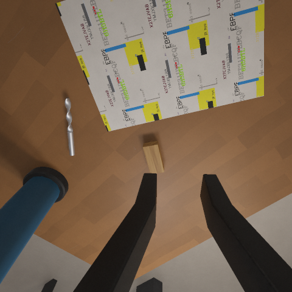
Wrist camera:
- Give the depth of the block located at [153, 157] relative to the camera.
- Looks like 39cm.
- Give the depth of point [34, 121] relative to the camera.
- Looks like 39cm.
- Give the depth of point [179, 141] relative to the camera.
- Looks like 38cm.
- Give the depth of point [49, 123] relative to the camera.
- Looks like 39cm.
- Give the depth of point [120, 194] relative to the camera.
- Looks like 46cm.
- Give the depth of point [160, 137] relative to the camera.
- Looks like 38cm.
